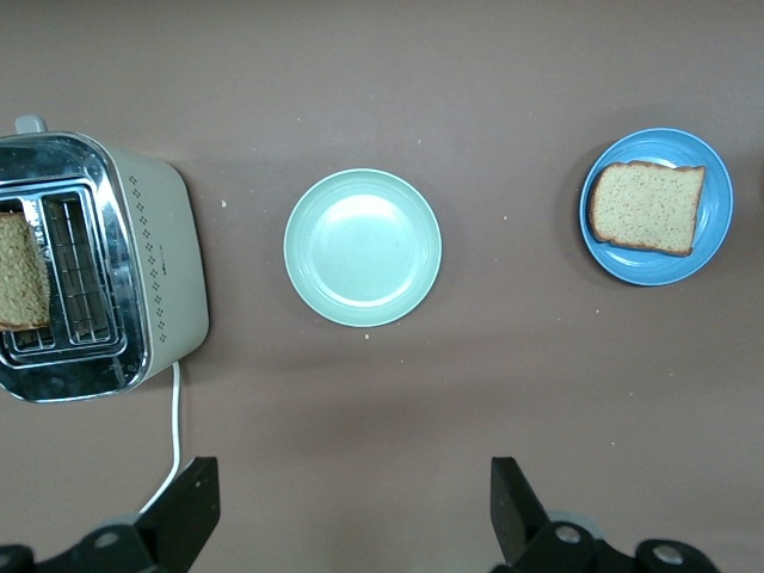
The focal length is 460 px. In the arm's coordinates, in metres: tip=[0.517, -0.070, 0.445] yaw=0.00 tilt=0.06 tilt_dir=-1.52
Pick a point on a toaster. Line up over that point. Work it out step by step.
Toaster: at (104, 208)
Where the gripper would land: (377, 287)
Error right in the image ≈ -0.244 m
Error up in the image ≈ 0.103 m
Image right, in the arm's axes = (cos(yaw), sin(yaw)) = (cos(0.00), sin(0.00)) = (1.000, 0.000)
Image up, in the arm's axes = (-sin(yaw), cos(yaw)) = (0.000, 1.000)
Move = error right · image right + error up · image up = -0.244 · (1.000, 0.000) + 0.103 · (0.000, 1.000) = (-0.244, 0.103) m
Goal = tip + move = (0.517, -0.070) + (-0.244, 0.103) = (0.273, 0.033) m
Distance to move = √((-0.244)² + 0.103²) = 0.265 m
Lined up to begin with (within 0.02 m)? 0.265 ≥ 0.02, so no
